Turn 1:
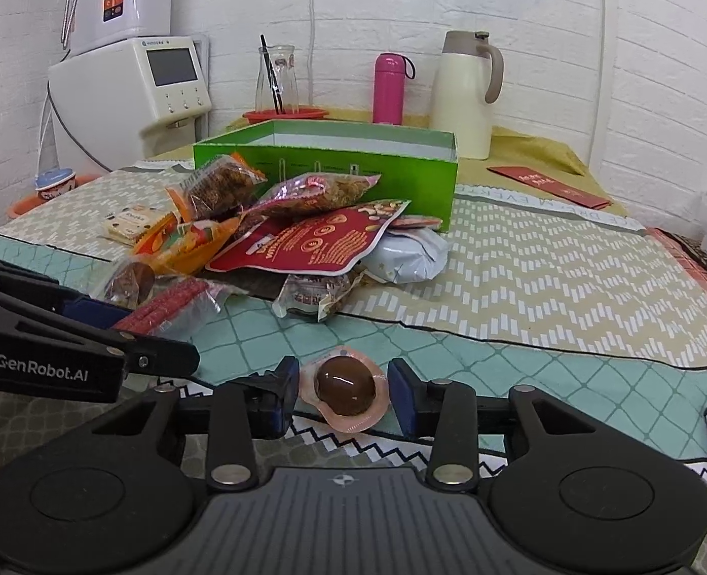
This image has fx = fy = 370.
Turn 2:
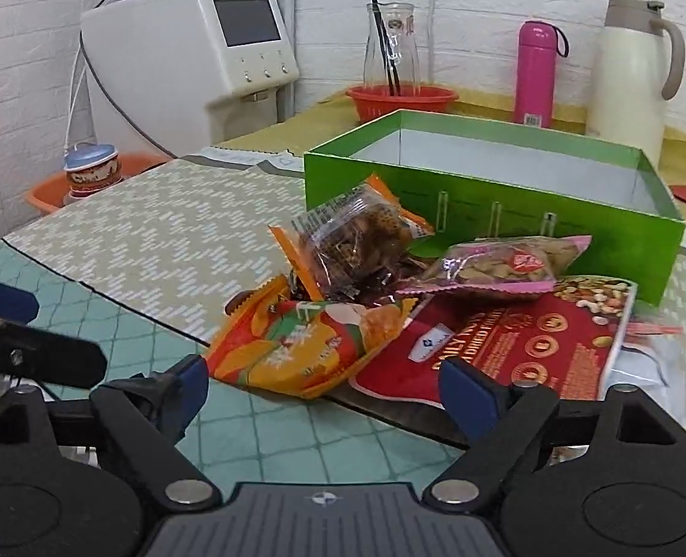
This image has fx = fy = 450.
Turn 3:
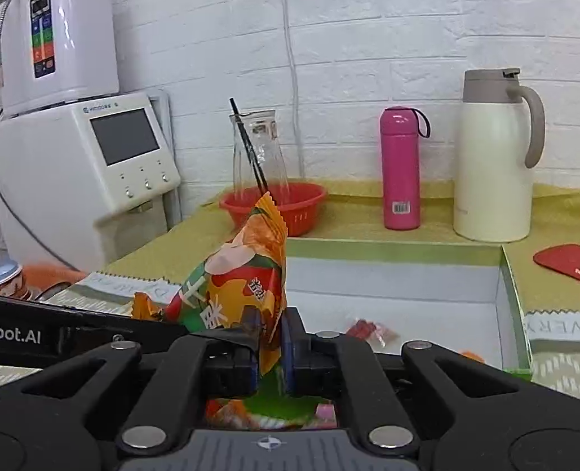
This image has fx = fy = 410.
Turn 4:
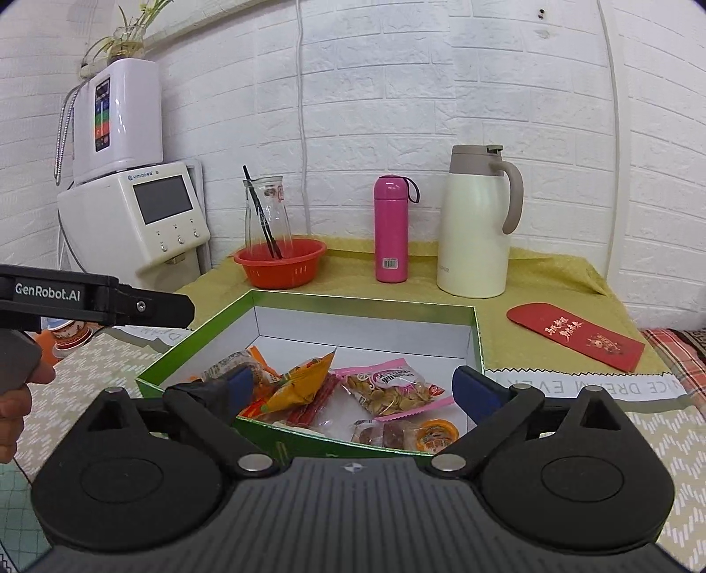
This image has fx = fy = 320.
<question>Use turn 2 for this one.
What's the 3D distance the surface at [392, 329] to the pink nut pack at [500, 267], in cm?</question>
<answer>5.9 cm</answer>
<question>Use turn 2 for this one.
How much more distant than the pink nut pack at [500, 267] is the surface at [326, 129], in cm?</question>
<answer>49.2 cm</answer>
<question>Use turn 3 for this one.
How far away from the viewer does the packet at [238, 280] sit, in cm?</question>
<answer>16.3 cm</answer>
